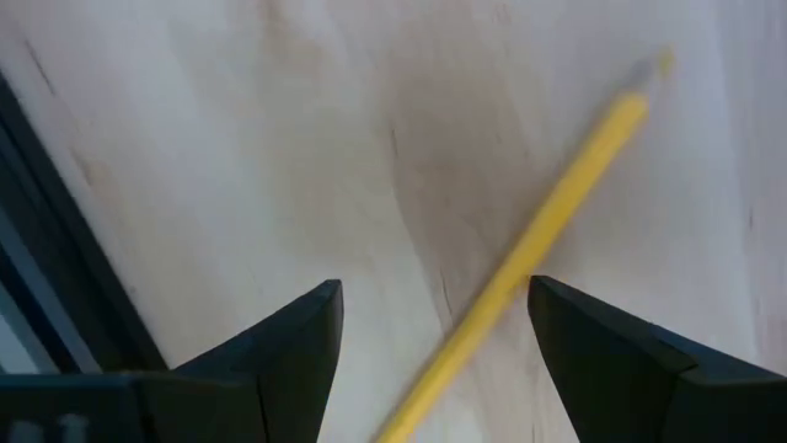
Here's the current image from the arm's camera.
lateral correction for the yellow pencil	5 centimetres right
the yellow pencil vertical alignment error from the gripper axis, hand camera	4 centimetres up
